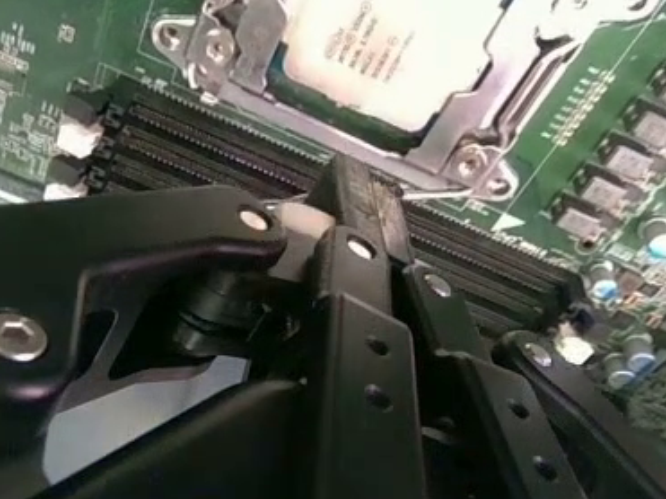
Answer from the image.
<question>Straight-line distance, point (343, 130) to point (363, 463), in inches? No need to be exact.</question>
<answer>About 5 in</answer>
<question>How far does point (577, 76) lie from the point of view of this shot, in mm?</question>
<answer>About 175 mm</answer>
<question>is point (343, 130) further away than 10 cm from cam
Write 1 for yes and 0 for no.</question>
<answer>1</answer>
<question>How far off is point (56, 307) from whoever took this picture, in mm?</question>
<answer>About 77 mm</answer>
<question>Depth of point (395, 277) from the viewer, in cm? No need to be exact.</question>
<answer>About 13 cm</answer>
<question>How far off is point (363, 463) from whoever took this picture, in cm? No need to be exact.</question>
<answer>About 7 cm</answer>
